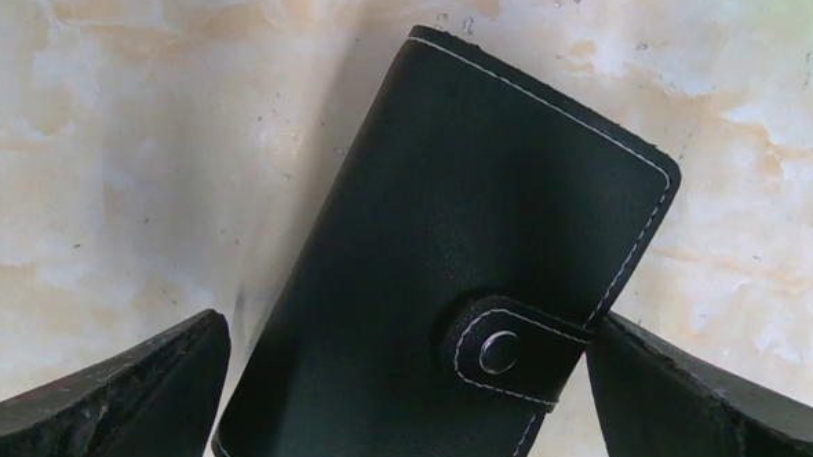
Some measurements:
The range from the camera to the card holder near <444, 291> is 12.4 centimetres.
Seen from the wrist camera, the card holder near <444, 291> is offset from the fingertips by 0.9 centimetres right.
